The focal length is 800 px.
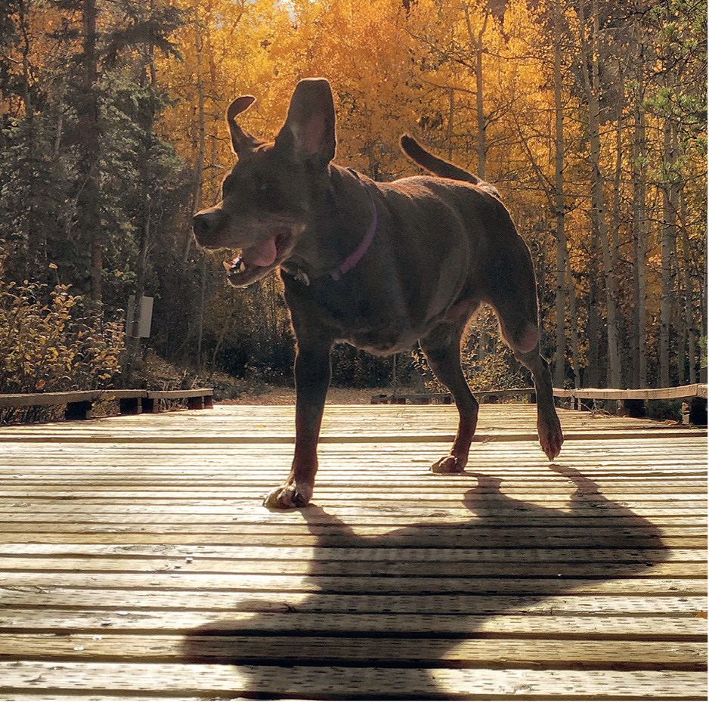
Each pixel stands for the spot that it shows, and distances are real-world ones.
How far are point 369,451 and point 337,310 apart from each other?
5.55 feet

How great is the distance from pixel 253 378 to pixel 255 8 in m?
7.86

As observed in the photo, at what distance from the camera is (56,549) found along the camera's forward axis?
221cm

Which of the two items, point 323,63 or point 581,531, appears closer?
point 581,531

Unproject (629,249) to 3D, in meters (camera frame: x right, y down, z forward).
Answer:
(6.68, -2.51, 19.50)

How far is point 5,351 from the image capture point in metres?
6.86

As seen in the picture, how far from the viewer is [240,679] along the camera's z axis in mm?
1355

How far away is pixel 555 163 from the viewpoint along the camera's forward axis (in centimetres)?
1561

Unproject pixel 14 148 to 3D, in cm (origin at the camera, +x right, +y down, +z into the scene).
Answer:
(-513, -309, 1212)

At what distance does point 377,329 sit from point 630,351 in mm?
19673

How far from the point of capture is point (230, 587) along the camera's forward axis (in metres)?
1.87

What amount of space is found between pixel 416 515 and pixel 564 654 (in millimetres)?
1190

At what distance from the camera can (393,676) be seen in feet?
4.50

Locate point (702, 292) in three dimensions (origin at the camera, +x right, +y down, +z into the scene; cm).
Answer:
(695, -121, 1602)

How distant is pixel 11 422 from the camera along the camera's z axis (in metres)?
6.16

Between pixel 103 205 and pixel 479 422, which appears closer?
pixel 479 422

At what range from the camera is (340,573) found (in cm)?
198

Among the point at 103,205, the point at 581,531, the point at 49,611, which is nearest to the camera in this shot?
the point at 49,611

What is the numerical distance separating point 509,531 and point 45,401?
15.0 feet

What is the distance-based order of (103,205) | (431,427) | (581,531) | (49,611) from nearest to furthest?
(49,611) → (581,531) → (431,427) → (103,205)

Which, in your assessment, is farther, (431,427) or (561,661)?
(431,427)

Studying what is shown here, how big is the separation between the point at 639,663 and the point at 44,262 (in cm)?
1268

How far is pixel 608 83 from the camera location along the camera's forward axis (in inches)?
616
